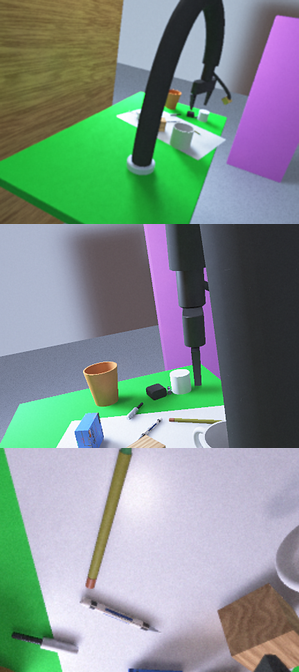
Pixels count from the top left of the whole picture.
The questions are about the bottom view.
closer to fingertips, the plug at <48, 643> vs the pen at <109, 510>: pen
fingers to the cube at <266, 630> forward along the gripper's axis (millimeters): 76
